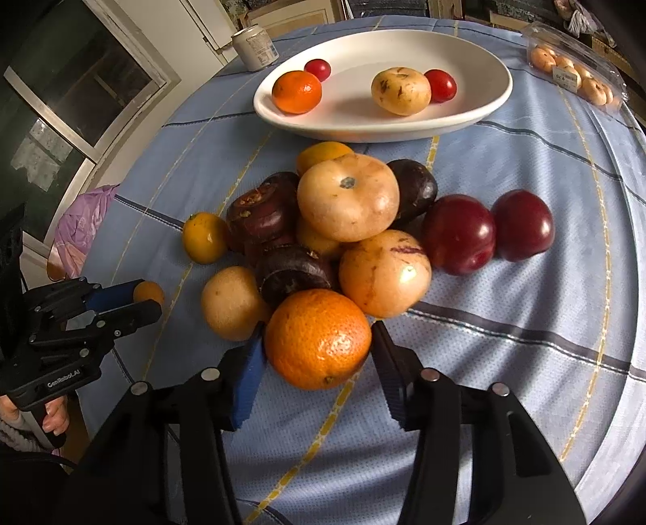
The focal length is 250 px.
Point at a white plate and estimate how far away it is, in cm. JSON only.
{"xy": [346, 115], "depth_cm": 18.7}
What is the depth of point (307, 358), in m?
0.090
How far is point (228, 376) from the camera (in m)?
0.076
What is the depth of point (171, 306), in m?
0.183
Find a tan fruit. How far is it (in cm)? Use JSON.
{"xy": [384, 272], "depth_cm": 10.1}
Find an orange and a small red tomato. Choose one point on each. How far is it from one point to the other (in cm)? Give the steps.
Orange: pixel (317, 336), depth ≈ 9.1 cm
Small red tomato: pixel (319, 68), depth ≈ 20.7 cm
Difference across the image ≈ 24.1 cm
Depth difference = 20.7 − 9.1 = 11.6 cm
Straight-line distance = √(difference across the image² + depth difference²) = √(24.1² + 11.6²) = 26.7 cm
